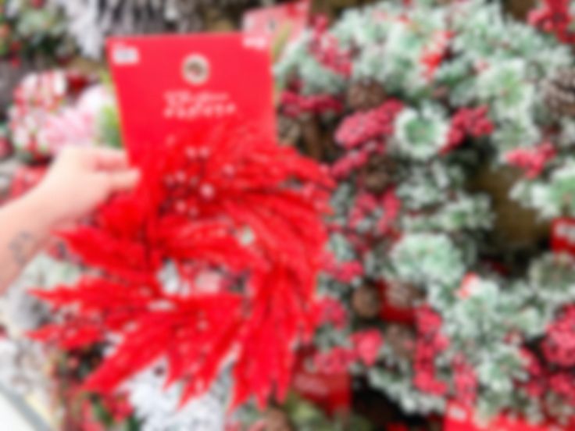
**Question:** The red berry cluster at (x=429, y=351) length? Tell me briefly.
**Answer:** Roughly 9.5 cm at its longest.

